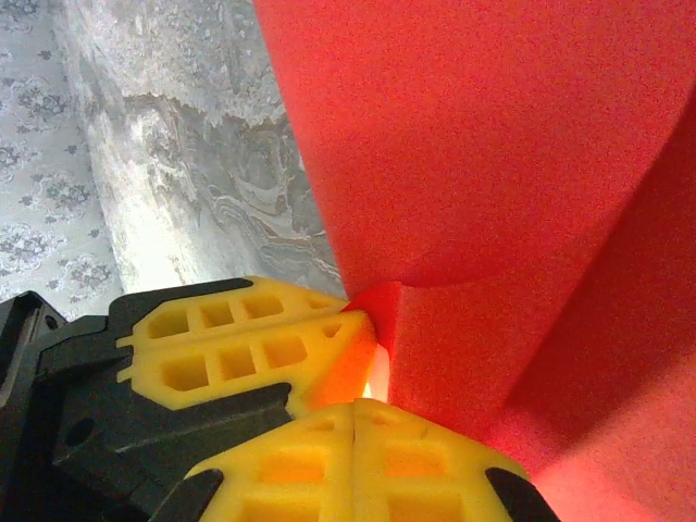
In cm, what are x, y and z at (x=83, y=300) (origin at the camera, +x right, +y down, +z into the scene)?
(-38.1, 5.6, 60.2)

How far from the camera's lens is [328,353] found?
4.12 inches

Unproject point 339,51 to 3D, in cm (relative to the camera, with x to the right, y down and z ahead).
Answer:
(-0.2, -5.3, 10.7)

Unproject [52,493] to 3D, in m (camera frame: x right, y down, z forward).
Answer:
(-0.060, 0.046, 0.084)

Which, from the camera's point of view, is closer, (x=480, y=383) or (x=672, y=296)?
(x=672, y=296)

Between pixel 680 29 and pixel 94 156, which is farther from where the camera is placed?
pixel 94 156

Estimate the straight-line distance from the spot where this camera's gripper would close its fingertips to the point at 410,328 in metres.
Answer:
0.028

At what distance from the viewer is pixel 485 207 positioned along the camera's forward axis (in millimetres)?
84

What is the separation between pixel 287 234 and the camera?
6.21 inches

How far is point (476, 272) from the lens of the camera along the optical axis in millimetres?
91

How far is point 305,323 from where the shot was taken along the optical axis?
4.43 inches

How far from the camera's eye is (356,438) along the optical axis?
0.073 meters

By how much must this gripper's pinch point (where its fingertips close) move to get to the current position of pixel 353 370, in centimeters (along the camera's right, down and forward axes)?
(0.0, -0.7, 1.9)

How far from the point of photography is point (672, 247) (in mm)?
60

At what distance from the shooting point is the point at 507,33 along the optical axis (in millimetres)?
73

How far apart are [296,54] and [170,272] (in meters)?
0.250

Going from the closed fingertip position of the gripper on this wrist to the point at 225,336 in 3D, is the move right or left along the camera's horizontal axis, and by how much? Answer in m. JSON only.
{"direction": "left", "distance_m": 0.032}

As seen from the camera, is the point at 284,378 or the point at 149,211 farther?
the point at 149,211

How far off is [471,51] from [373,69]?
0.027 metres

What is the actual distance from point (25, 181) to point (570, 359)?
65.6 cm

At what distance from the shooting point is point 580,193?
6.9 centimetres

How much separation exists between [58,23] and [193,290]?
0.501 metres

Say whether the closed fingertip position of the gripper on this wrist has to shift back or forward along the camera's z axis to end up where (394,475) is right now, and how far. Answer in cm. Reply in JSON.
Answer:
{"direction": "back", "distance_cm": 2.5}

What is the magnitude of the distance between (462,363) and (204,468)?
0.193 ft

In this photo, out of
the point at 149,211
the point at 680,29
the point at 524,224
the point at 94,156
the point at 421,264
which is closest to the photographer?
the point at 680,29

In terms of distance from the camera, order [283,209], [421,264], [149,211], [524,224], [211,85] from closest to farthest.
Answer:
[524,224] → [421,264] → [283,209] → [211,85] → [149,211]
